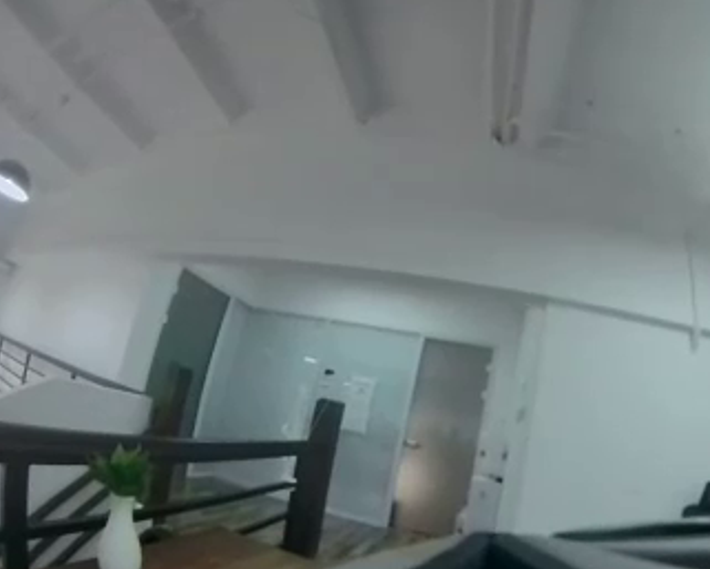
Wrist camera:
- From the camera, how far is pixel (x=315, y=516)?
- about 1.90 m
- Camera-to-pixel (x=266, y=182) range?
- about 3.16 m
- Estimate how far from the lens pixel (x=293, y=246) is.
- about 2.72 m
